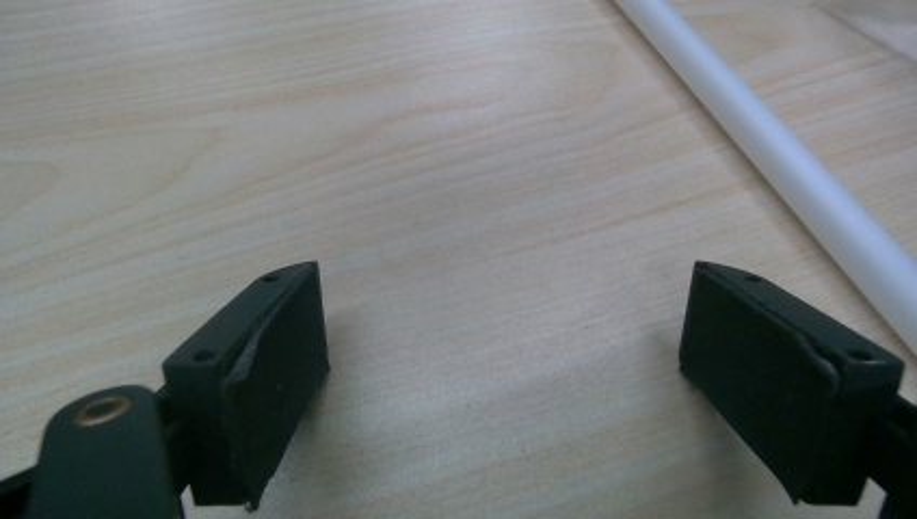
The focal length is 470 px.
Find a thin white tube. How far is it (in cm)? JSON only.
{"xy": [861, 245], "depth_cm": 11.8}
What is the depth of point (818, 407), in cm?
6.3
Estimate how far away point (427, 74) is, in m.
0.15
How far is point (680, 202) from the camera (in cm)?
12.7
